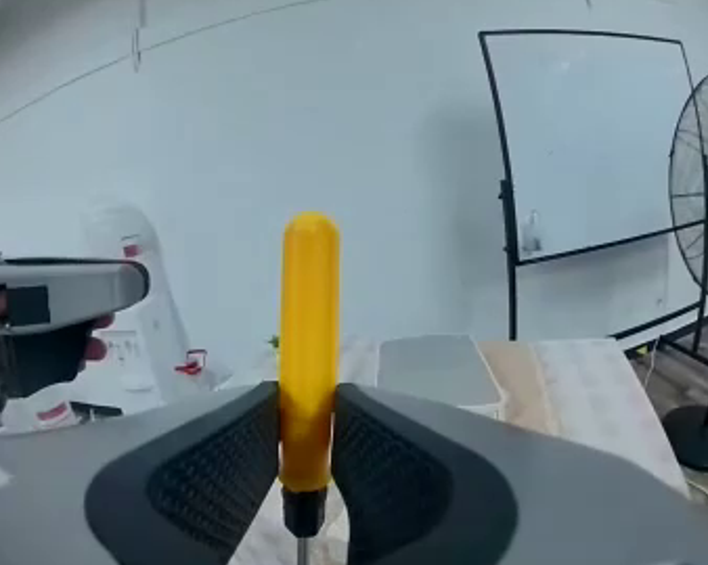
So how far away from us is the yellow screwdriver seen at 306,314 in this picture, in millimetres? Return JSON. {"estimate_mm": 107}
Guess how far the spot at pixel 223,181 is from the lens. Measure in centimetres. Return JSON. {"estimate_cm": 135.1}
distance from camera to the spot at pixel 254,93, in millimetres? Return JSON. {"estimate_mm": 1245}
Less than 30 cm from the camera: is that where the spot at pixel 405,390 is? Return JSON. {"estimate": false}
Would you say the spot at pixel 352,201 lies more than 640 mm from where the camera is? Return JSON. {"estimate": true}
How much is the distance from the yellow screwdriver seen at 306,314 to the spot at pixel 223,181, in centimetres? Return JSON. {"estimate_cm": 146.2}
